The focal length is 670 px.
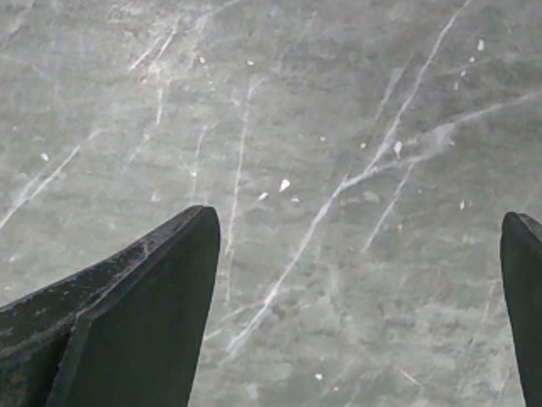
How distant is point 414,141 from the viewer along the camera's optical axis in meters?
0.370

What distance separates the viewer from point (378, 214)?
1.194 feet

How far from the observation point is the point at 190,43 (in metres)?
0.374

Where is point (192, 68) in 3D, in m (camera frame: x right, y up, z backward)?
(-0.043, 0.075, -0.372)

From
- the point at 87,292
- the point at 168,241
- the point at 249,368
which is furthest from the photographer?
the point at 249,368

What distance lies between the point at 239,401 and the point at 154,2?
0.220 metres

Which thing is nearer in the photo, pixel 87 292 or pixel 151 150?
pixel 87 292

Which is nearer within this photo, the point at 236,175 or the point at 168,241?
the point at 168,241

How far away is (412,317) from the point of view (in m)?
0.357

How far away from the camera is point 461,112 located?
373 millimetres

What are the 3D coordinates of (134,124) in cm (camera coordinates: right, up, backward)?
(-7.2, 4.3, -36.7)

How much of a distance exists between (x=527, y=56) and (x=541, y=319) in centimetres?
31.1

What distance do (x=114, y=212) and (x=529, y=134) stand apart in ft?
0.774

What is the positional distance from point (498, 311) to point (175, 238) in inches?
10.86

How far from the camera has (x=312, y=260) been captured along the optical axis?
0.360 m

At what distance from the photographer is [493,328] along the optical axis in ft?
1.171

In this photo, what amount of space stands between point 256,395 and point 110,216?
0.391 ft

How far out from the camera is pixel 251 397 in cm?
35.0

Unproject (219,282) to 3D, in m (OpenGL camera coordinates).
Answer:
(-0.026, -0.040, -0.357)

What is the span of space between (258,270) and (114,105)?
0.386 ft

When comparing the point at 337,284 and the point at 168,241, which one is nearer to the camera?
the point at 168,241

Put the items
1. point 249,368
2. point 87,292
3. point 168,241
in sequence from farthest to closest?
point 249,368, point 168,241, point 87,292

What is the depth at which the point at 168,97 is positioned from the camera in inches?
14.56
